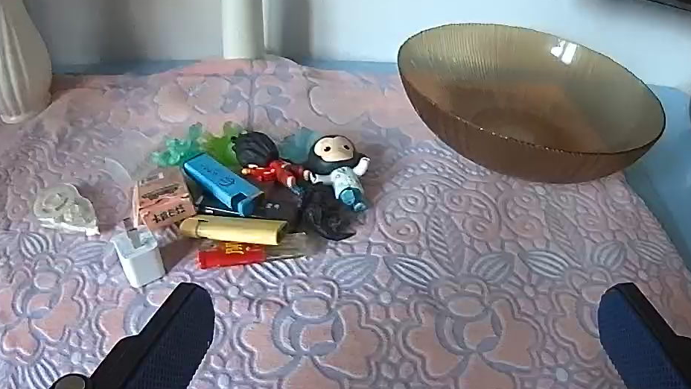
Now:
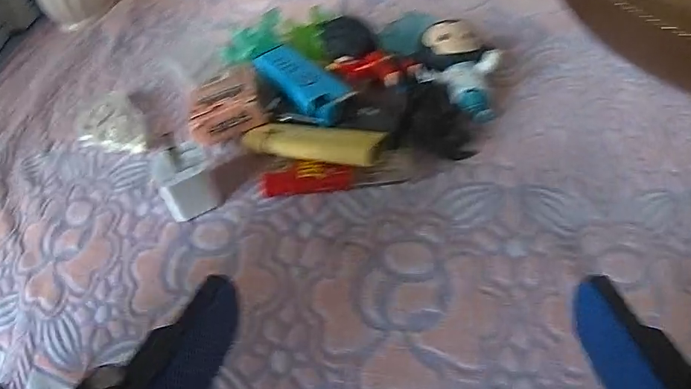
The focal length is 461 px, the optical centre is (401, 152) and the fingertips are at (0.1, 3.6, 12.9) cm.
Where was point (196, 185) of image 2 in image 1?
[149, 258]
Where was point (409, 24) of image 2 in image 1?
[302, 138]
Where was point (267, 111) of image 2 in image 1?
[196, 205]
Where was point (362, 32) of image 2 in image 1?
[266, 145]
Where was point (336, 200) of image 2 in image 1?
[253, 270]
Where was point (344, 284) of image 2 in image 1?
[264, 327]
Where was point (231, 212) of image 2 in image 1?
[175, 280]
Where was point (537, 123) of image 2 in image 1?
[401, 210]
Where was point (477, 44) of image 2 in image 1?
[352, 153]
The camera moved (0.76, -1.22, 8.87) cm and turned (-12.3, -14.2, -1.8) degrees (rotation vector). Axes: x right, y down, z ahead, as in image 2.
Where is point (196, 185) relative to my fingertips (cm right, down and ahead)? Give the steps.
Same point in image 1: (149, 258)
Lens distortion: too large to triangulate
Estimated depth: about 21.2 cm
Right of the camera: about -10.2 cm
Down from the camera: about 1.6 cm
Offset = (right, down, depth) - fingertips = (-10.2, 1.6, 21.2) - (0.1, 3.6, 12.9) = (-10.3, -2.0, 8.3) cm
Between the fingers? no
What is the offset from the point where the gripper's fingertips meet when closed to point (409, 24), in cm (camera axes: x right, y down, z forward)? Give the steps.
Same point in image 1: (302, 138)
Lens distortion: too large to triangulate
Estimated depth: about 28.9 cm
Right of the camera: about 0.6 cm
Down from the camera: about -8.2 cm
Offset = (right, down, depth) - fingertips = (0.6, -8.2, 28.9) - (0.1, 3.6, 12.9) = (0.5, -11.8, 16.0) cm
Between the fingers? no
